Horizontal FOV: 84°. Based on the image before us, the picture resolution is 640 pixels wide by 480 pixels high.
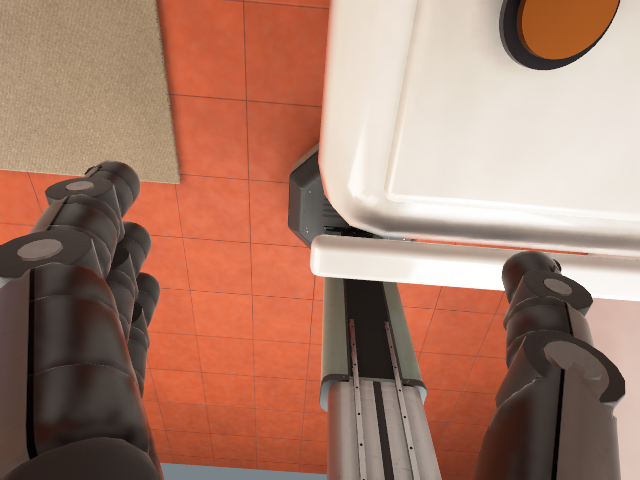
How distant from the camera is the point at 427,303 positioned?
1.85 meters

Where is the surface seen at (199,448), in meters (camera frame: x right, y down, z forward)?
(-0.883, 1.527, 2.612)

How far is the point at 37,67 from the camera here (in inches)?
51.51

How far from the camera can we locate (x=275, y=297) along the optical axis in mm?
1864

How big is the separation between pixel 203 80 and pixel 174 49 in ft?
0.44

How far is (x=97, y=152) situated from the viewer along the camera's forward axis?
4.810 ft

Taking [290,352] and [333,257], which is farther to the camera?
[290,352]

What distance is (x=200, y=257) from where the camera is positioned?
1748mm

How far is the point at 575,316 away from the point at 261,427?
8.920 feet

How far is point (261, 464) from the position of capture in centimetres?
269.9

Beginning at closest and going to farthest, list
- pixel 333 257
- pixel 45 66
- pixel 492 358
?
pixel 333 257
pixel 45 66
pixel 492 358

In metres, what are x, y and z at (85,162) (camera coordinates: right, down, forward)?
(-0.980, -0.324, 1.490)

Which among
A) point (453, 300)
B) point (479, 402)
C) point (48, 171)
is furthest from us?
point (479, 402)

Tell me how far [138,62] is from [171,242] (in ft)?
2.55

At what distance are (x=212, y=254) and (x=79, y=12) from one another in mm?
1037

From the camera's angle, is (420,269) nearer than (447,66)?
No

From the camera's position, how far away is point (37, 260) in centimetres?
6.7

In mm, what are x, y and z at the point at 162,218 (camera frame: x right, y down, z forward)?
(-726, -99, 1643)

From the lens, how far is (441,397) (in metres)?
2.24

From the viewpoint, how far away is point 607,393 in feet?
0.25

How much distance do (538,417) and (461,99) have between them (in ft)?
1.68

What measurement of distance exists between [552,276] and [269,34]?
1.38m
